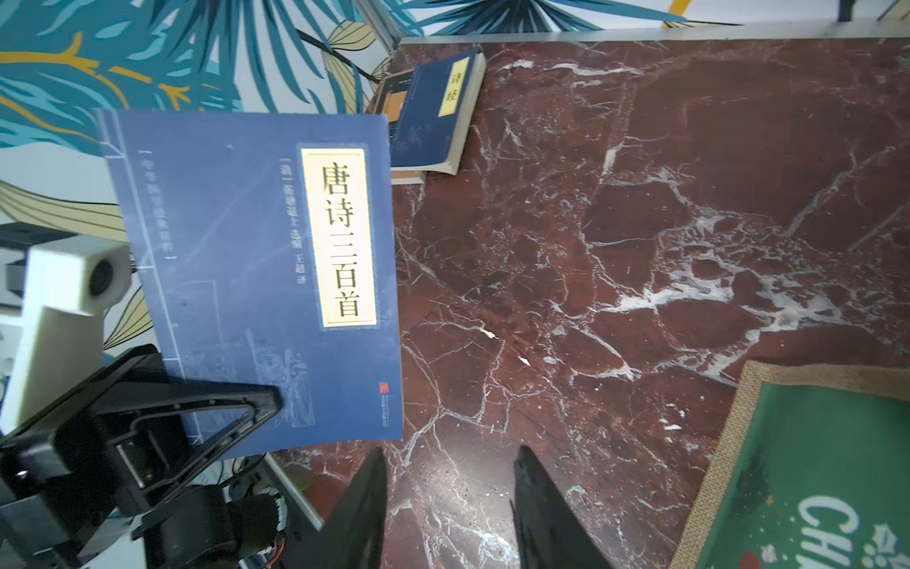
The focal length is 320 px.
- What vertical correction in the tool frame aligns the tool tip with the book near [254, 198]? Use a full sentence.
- The up/down move of the end effector in its own frame that lines it up with the book near [254, 198] is 0.050 m up.
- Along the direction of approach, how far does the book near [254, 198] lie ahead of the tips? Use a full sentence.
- In the pointing direction, the distance still to close between the jaws and the book near [254, 198] is 0.100 m.
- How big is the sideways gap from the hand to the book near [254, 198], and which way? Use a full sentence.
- Laterally, the book near [254, 198] lies away from the gripper tips by 0.099 m left.
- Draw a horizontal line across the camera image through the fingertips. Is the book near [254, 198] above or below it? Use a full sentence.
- The book near [254, 198] appears above the fingertips in the camera image.
